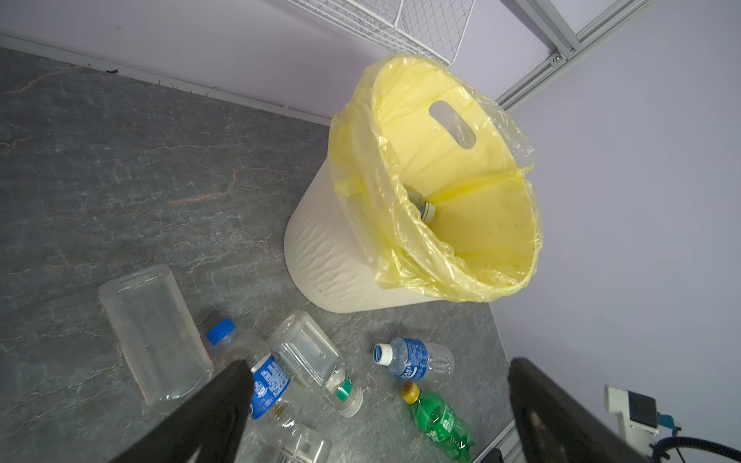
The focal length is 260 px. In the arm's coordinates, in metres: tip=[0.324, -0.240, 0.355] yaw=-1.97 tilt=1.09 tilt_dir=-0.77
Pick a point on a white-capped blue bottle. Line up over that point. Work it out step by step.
White-capped blue bottle: at (418, 360)
Going straight down, the gripper lands at: (221, 381)
Offset right in the image ≈ 0.287 m
Offset up in the image ≈ 0.028 m
Image right, in the arm's axes = (cos(yaw), sin(yaw)) = (cos(-1.97), sin(-1.97)) = (-0.389, -0.921)
Image up, in the arm's axes = (-sin(yaw), cos(yaw)) = (0.921, -0.389)
Move = offset right × image right + offset up × image up = 0.287 × (-0.389, -0.921) + 0.028 × (0.921, -0.389) = (-0.086, -0.275) m
Target = tip + move = (0.324, -0.240) + (-0.086, -0.275) = (0.238, -0.515) m
Length of the move = √((-0.086)² + (-0.275)²) = 0.288 m
Lined up before moving (within 0.02 m)? 0.288 ≥ 0.02, so no
